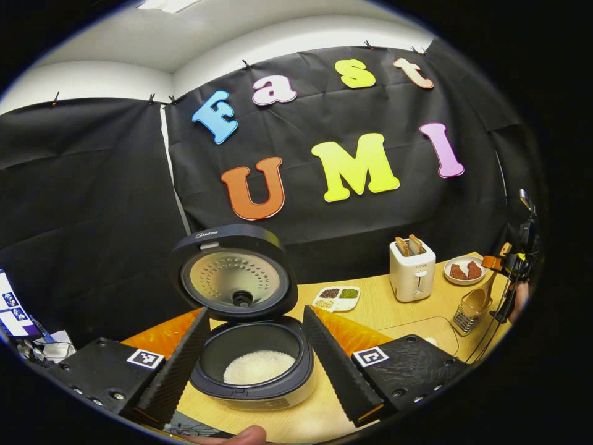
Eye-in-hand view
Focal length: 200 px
the spot at pixel (x=181, y=237) depth (from camera) (centimetres): 91.8
the spot at pixel (x=354, y=303) depth estimate (centimetres): 53.1
point-to-point distance the spot at pixel (x=354, y=303)–the spot at pixel (x=328, y=178) (centimetres): 54.1
the spot at pixel (x=328, y=178) observed depth (centimetres): 78.7
the spot at pixel (x=399, y=266) distance from viewpoint (centimetres): 45.8
the spot at pixel (x=233, y=79) distance from viewpoint (centimetres): 78.8
